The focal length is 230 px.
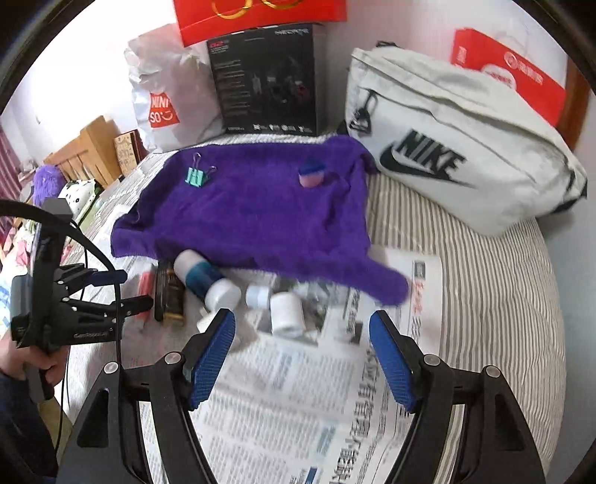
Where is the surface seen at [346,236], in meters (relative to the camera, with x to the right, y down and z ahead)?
(0.044, -0.016, 0.230)

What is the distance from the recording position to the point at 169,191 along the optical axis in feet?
1.101

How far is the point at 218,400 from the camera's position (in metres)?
0.163

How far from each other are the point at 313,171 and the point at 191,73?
13.28 inches

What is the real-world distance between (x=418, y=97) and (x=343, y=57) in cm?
20.5

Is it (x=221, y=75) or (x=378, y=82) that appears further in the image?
(x=221, y=75)

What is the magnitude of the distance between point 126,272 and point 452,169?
440 millimetres

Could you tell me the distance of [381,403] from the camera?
15.6 centimetres

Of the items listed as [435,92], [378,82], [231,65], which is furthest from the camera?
[231,65]

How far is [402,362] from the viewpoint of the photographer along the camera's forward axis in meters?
0.073

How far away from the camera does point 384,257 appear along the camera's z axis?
23.8cm

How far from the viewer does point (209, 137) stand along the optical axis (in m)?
0.443

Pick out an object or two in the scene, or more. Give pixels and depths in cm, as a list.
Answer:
- black headset box (266, 79): 32.6 cm
- white-and-blue bottle (204, 277): 20.4 cm
- teal binder clip (196, 176): 33.0 cm
- purple towel (253, 216): 28.5 cm
- white Nike bag (465, 160): 21.0 cm
- pink-and-blue eraser (311, 174): 29.0 cm

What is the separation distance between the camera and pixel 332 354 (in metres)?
0.188

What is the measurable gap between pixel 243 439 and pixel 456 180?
0.361m

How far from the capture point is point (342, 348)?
191 millimetres

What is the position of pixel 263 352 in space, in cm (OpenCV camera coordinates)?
(-3.6, 9.0, 19.3)

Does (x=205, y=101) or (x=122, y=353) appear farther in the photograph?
(x=205, y=101)
